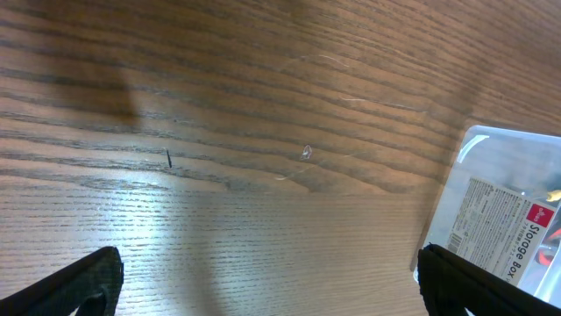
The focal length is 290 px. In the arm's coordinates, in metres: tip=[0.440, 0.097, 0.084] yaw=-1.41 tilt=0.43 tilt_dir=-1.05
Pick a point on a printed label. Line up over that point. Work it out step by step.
Printed label: at (501, 223)
Where the gripper would land: (221, 170)
Offset right in the image: about 0.192 m
Offset up in the image: about -0.046 m
Image right, in the arm's axes = (cos(yaw), sin(yaw)) = (cos(-1.41), sin(-1.41)) = (0.160, -0.987)
Image up, in the arm's axes = (-sin(yaw), cos(yaw)) = (0.987, 0.160)
Move = offset right * image right + offset up * image up = 0.192 * (0.160, -0.987) + (-0.046) * (0.987, 0.160) = (-0.015, -0.197) m
Goal = tip + move = (0.440, 0.097) + (-0.015, -0.197) = (0.425, -0.100) m
Length of the move = sqrt((-0.015)^2 + (-0.197)^2) = 0.198 m
Lined up to begin with (within 0.02 m)? 0.198 >= 0.02, so no
